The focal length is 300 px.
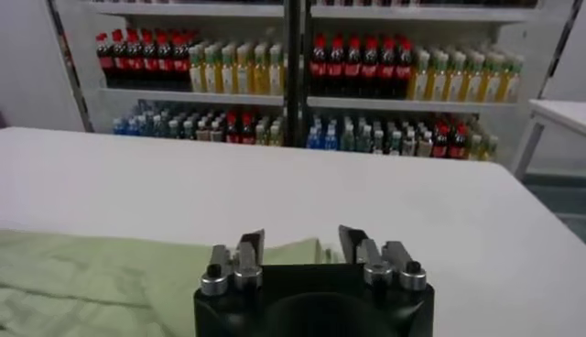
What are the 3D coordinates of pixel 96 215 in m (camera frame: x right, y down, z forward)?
(-0.302, 0.066, 0.455)

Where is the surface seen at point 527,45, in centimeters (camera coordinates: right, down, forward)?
(93.0, -50.9, 120.8)

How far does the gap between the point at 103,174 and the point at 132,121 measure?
1.08m

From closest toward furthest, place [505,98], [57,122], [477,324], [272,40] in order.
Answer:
[477,324] < [505,98] < [272,40] < [57,122]

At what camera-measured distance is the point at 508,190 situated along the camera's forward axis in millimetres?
540

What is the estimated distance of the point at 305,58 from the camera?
4.172ft

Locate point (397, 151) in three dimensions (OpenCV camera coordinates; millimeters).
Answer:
(470, -95, 1403)

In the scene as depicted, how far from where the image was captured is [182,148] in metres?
0.67

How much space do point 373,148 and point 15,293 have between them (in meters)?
1.29

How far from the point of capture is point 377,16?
1178 mm

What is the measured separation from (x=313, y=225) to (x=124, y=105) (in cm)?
160.7

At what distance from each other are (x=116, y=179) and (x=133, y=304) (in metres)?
0.30

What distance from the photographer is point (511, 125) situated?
1368mm

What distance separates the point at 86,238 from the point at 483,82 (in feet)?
4.71

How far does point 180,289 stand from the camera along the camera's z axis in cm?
34.0

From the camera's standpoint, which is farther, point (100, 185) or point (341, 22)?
point (341, 22)

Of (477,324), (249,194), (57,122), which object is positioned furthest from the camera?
(57,122)

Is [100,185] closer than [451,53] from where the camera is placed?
Yes

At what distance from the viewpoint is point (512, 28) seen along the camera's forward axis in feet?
4.62

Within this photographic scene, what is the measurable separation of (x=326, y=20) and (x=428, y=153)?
2.595ft

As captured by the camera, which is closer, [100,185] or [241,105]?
[100,185]

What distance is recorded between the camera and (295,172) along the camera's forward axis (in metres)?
0.58

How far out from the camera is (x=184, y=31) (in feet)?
4.96
